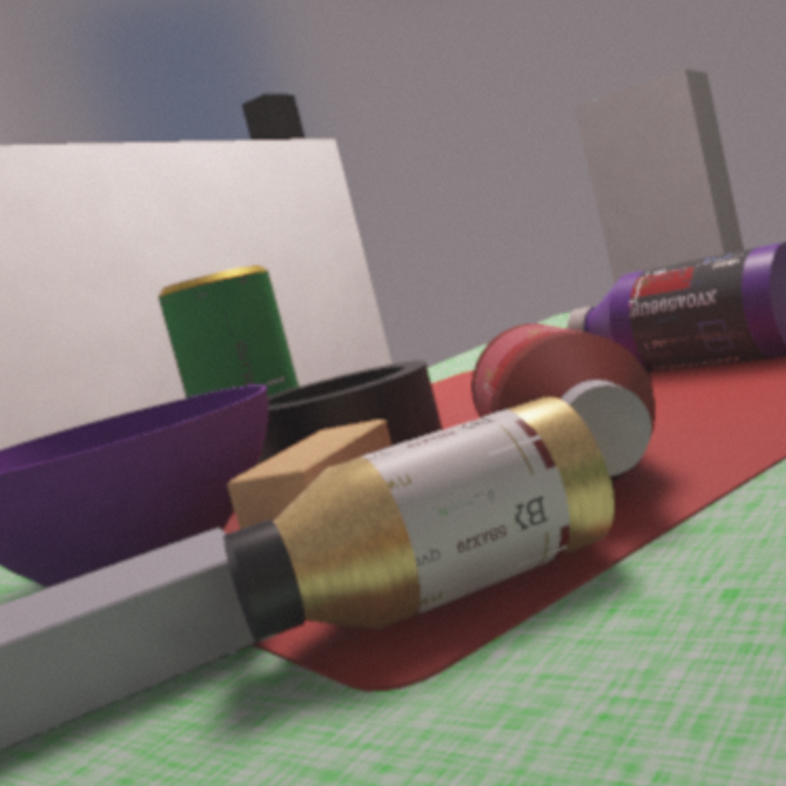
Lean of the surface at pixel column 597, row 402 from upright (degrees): 0
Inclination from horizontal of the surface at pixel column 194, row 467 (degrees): 66
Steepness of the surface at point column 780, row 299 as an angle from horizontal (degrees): 90
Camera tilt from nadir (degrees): 83
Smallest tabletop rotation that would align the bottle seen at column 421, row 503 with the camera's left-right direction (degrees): 20
